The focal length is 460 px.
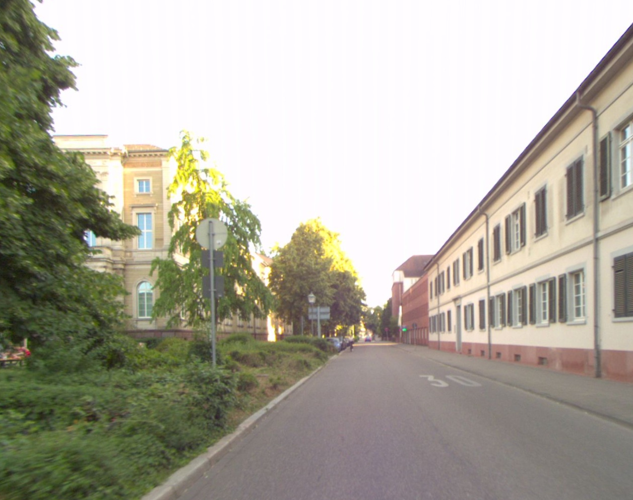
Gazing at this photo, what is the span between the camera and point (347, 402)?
10808mm

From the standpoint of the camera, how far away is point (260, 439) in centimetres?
721

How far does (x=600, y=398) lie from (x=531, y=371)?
7096 mm

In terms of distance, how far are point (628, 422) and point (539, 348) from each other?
33.7 ft

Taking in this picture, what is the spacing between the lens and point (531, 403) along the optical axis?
9.80m

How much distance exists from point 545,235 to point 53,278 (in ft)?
50.8

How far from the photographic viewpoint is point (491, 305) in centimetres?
2313

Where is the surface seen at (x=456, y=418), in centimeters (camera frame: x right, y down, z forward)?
(273, 323, 822)

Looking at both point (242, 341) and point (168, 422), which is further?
point (242, 341)

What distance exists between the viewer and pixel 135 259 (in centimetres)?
4395

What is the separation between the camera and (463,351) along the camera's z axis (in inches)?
1169

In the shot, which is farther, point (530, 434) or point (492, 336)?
point (492, 336)

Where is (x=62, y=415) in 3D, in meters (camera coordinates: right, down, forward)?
(-3.06, 2.03, 5.65)

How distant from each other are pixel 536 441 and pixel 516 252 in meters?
15.4

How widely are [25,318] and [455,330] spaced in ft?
96.0

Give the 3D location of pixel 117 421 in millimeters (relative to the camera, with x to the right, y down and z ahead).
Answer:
(-2480, 2169, 5751)

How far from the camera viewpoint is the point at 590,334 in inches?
501

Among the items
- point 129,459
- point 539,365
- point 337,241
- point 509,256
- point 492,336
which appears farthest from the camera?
point 337,241

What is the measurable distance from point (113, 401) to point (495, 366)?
56.4 feet

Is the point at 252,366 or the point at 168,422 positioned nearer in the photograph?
the point at 168,422

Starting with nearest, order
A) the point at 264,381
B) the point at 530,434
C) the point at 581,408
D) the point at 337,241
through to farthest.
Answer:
1. the point at 530,434
2. the point at 581,408
3. the point at 264,381
4. the point at 337,241

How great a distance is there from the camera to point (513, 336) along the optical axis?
19596 millimetres

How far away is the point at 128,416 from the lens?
5.84 metres
